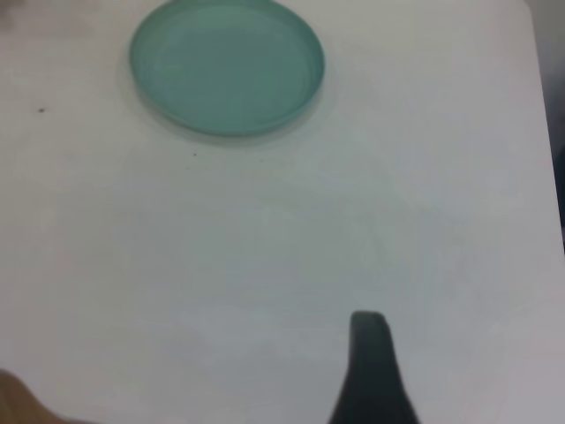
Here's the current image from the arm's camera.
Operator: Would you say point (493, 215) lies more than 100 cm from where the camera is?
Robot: No.
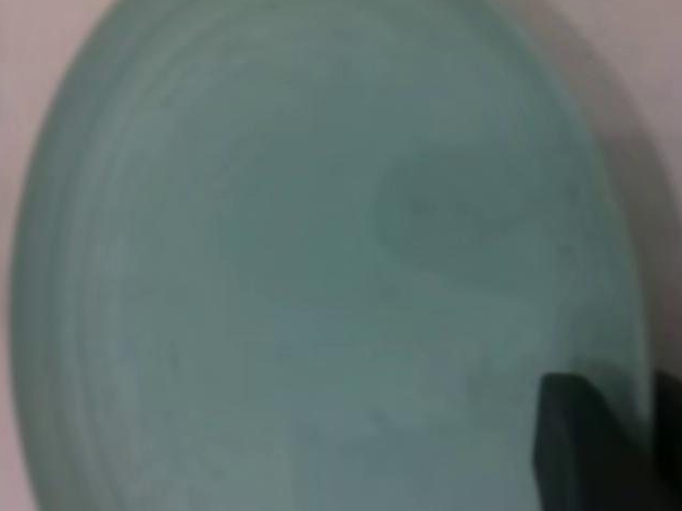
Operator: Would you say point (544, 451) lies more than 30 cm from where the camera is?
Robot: No.
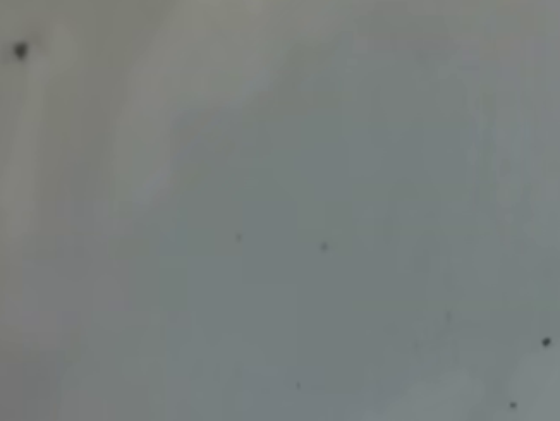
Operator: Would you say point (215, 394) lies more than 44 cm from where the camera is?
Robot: No.
